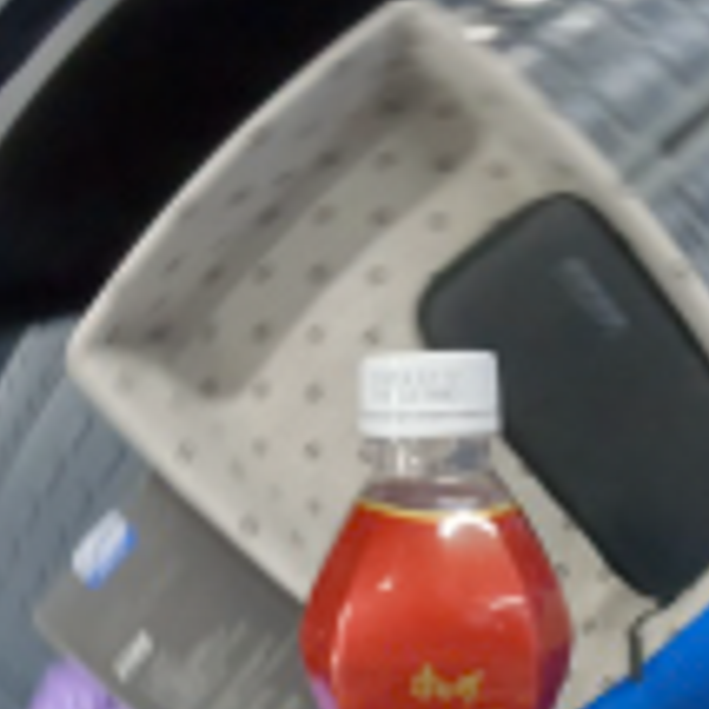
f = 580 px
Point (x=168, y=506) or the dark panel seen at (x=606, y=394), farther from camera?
Point (x=168, y=506) is further away.
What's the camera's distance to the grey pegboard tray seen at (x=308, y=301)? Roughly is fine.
34 centimetres from the camera.
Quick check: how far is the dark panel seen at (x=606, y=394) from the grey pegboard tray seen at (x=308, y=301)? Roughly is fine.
It's about 17 centimetres.
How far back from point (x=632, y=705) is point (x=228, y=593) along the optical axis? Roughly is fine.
It's 9 centimetres farther away.
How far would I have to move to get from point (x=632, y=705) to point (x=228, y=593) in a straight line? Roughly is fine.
I get 25 centimetres.
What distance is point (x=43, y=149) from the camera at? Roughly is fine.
Roughly 26 centimetres from the viewpoint.
